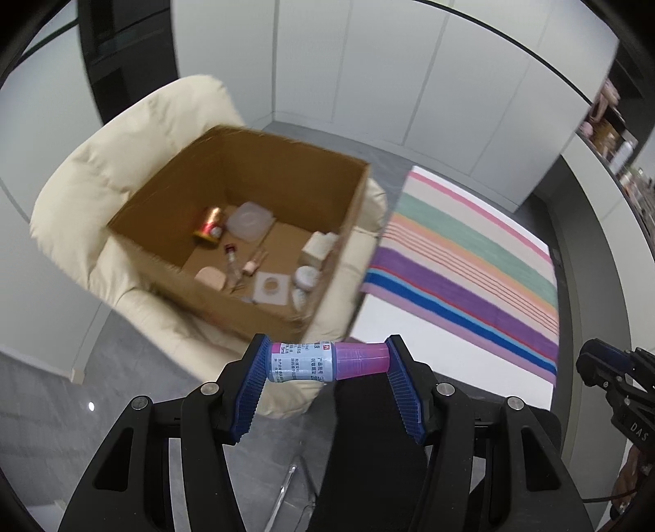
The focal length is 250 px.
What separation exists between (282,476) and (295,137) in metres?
1.797

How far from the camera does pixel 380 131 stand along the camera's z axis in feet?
4.598

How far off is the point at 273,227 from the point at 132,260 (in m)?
0.317

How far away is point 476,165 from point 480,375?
4.733 feet

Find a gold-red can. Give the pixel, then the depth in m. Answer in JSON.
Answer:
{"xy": [210, 224], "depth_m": 0.468}

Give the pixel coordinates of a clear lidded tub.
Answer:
(249, 218)

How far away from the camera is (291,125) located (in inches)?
61.29

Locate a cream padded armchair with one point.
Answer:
(122, 135)

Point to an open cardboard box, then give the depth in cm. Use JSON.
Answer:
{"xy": [172, 172], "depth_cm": 33.7}

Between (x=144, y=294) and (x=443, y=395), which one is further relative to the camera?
(x=144, y=294)

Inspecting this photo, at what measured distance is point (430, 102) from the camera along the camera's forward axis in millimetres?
1098

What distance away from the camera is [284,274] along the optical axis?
49.5 centimetres

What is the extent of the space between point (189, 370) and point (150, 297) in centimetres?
15.3

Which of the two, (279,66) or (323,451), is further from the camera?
(279,66)

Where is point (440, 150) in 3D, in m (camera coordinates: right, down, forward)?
(0.720, -0.805, 1.341)

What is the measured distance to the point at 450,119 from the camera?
3.723 feet

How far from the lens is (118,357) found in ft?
2.380

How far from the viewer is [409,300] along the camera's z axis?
0.468 metres

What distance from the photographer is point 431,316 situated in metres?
0.457

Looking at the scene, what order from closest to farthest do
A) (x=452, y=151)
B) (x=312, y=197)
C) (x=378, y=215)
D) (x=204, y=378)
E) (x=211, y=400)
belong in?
(x=211, y=400) < (x=204, y=378) < (x=312, y=197) < (x=378, y=215) < (x=452, y=151)

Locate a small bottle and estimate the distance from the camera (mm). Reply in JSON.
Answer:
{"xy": [303, 362], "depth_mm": 108}

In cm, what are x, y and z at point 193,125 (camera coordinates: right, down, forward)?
(-29.0, -33.4, 42.2)

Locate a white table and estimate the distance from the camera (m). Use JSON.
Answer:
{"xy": [430, 339], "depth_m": 0.436}
